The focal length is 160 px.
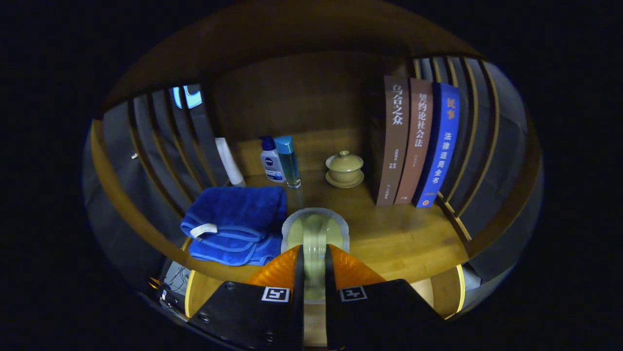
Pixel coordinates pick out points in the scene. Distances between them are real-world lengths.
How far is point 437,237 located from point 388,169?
6.60 inches

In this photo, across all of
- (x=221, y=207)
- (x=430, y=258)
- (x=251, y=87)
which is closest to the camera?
(x=430, y=258)

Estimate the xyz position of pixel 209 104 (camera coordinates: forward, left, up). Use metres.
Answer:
(0.305, 0.281, 0.238)

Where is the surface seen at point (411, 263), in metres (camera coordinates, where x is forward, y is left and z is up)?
(0.176, -0.145, -0.141)

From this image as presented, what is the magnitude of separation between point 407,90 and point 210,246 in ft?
1.311

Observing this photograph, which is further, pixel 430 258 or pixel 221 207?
pixel 221 207

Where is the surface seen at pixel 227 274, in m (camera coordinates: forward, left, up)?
(0.191, 0.146, -0.175)

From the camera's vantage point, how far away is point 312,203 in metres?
0.332

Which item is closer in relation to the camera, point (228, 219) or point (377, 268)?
point (377, 268)

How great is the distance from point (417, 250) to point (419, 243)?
1.7 cm

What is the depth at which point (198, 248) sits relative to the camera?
19.4cm

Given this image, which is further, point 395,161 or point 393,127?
point 395,161

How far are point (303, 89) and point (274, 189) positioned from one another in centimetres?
25.8

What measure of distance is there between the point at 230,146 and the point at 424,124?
458 millimetres

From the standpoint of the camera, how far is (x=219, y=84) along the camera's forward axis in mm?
275

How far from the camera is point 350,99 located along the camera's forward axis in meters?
0.307

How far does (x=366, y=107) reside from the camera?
0.314 meters

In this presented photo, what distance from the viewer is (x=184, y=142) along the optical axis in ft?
0.794

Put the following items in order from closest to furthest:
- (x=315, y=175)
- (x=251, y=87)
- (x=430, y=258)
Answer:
(x=430, y=258)
(x=251, y=87)
(x=315, y=175)

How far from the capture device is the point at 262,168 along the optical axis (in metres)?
0.443

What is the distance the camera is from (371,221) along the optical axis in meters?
0.266

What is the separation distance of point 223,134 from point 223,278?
0.399 m

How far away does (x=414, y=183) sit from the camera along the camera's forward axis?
9.87 inches
